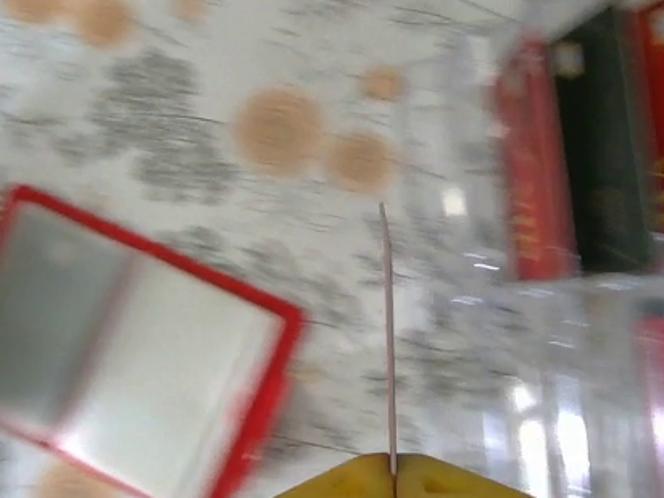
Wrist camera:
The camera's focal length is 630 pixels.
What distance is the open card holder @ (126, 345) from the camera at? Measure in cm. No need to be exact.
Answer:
approximately 30 cm
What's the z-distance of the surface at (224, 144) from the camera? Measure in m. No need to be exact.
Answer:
approximately 0.30 m
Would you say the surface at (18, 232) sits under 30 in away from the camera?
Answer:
yep
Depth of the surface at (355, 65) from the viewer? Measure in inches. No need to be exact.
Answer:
approximately 12 in
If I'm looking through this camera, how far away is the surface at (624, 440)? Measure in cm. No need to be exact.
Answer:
approximately 26 cm
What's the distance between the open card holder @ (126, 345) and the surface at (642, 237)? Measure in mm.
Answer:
approximately 228 mm
